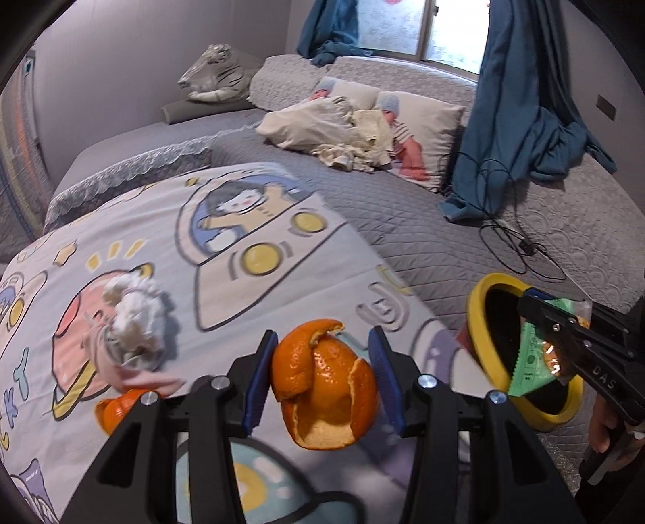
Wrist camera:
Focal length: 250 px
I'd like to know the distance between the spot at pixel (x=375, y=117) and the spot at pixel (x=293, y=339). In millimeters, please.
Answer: About 979 mm.
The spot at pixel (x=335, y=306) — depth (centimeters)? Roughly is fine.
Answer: About 23 cm.
